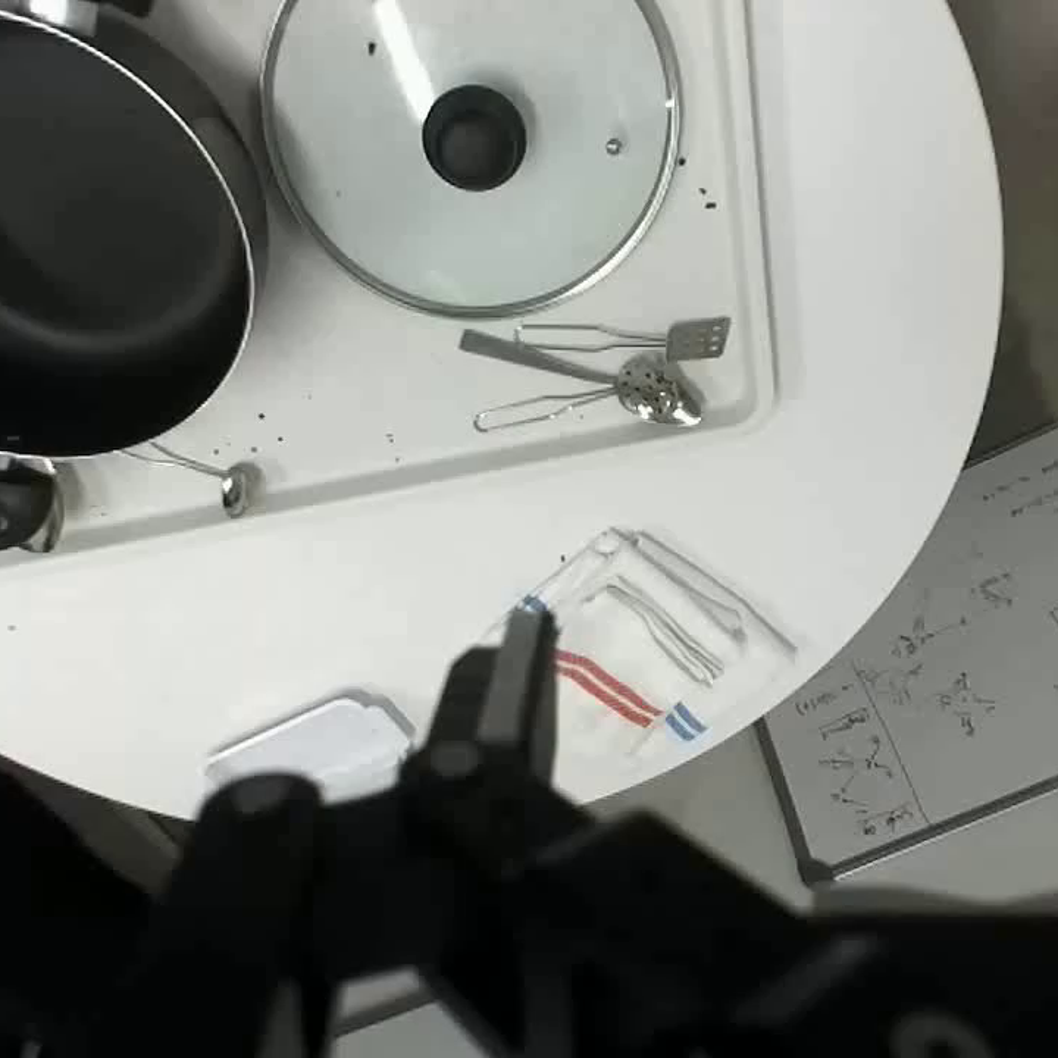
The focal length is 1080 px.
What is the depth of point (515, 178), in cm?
66.3
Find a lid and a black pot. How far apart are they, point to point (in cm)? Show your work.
Lid: pixel (469, 115), depth ≈ 59.4 cm
Black pot: pixel (5, 193), depth ≈ 63.7 cm
Offset across the image ≈ 28.3 cm
Depth offset = 63.7 - 59.4 = 4.3 cm
Straight-line distance = sqrt(offset across the image^2 + depth offset^2) = sqrt(28.3^2 + 4.3^2) = 28.6 cm
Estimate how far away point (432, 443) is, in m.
0.757
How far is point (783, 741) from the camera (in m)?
1.406
